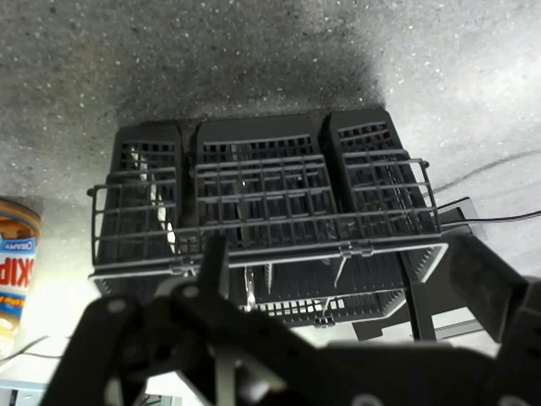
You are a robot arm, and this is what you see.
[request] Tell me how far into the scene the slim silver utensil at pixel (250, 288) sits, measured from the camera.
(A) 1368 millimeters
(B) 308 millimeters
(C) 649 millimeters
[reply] B
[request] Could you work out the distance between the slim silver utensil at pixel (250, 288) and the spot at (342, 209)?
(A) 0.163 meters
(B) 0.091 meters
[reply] B
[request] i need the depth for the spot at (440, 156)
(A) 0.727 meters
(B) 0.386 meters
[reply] B
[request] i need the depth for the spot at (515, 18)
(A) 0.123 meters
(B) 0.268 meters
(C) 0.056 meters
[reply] B
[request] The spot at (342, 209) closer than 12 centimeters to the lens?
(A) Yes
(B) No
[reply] B
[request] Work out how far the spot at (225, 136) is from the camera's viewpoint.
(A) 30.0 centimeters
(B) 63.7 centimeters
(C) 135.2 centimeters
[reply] A
